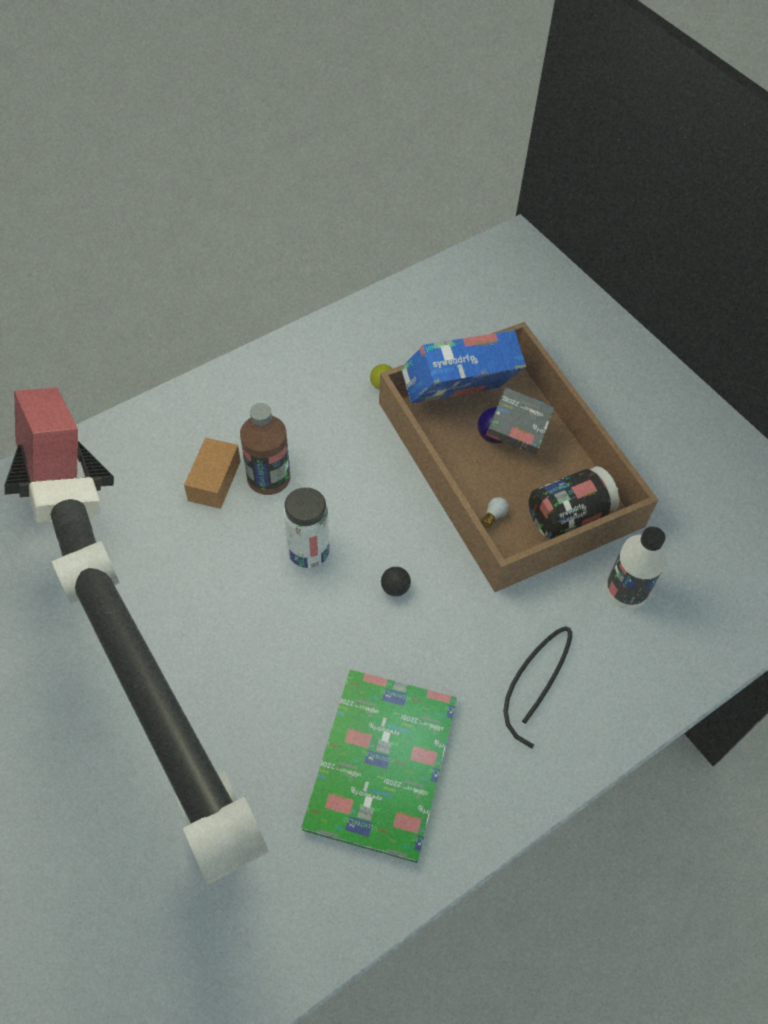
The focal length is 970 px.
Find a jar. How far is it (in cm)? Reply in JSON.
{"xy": [306, 527], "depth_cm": 130.8}
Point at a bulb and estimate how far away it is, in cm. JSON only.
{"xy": [495, 511], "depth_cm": 143.0}
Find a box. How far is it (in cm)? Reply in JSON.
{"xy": [46, 434], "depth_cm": 128.1}
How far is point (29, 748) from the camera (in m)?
1.248
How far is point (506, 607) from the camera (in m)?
1.377
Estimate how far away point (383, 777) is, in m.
1.226
